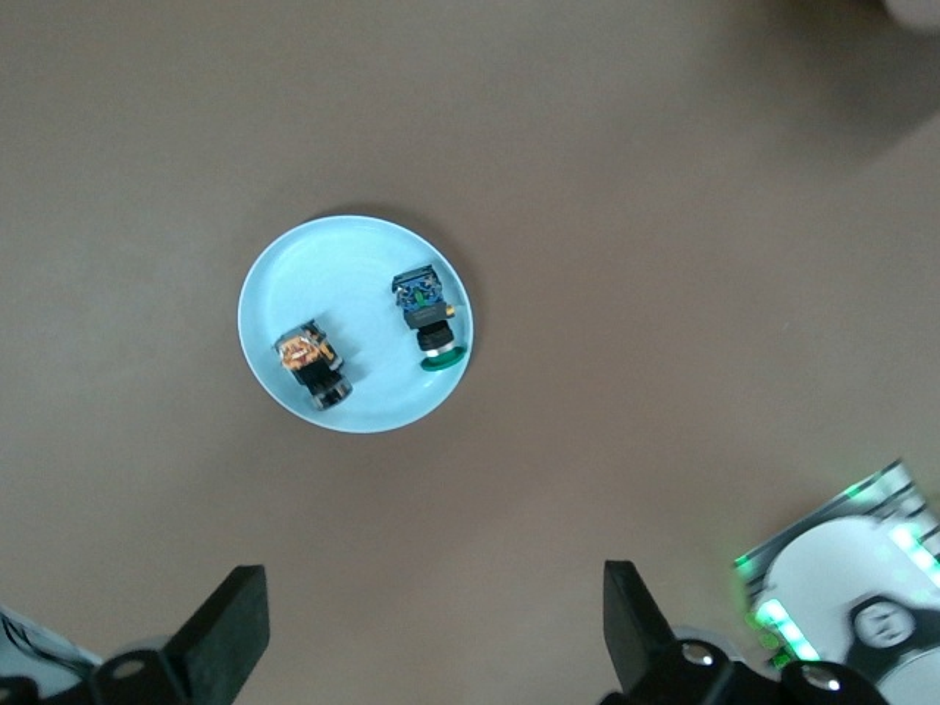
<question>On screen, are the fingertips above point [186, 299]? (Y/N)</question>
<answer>N.</answer>
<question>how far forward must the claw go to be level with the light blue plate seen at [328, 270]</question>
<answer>Roughly 293 mm ahead of the tips.</answer>
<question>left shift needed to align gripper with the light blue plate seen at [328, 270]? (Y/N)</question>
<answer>Y</answer>
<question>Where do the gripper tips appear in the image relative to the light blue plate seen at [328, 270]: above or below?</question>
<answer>The gripper tips appear below the light blue plate seen at [328, 270] in the image.</answer>
